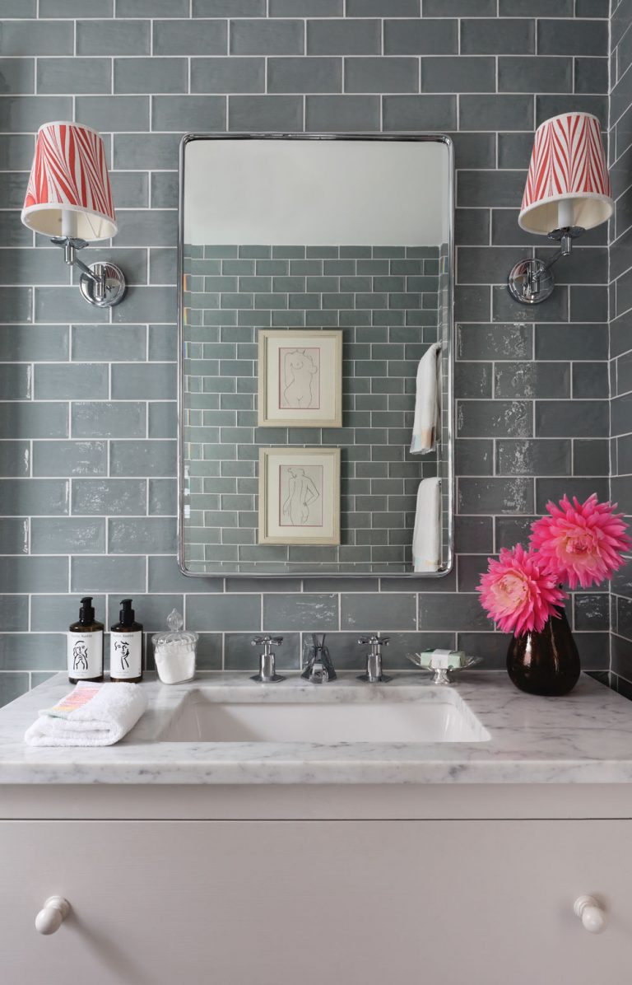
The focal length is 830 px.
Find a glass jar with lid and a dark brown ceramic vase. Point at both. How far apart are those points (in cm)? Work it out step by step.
Glass jar with lid: pixel (174, 651), depth ≈ 159.3 cm
Dark brown ceramic vase: pixel (545, 659), depth ≈ 151.2 cm
Offset across the image ≈ 68.8 cm
Depth offset = 159.3 - 151.2 = 8.1 cm
Straight-line distance = sqrt(offset across the image^2 + depth offset^2) = sqrt(68.8^2 + 8.1^2) = 69.3 cm
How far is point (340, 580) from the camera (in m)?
1.706
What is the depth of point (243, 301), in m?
1.673
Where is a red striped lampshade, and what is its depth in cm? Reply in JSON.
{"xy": [567, 176], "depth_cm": 148.8}
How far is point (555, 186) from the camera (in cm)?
149.5
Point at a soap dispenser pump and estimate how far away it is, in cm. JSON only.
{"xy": [126, 646], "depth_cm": 160.1}
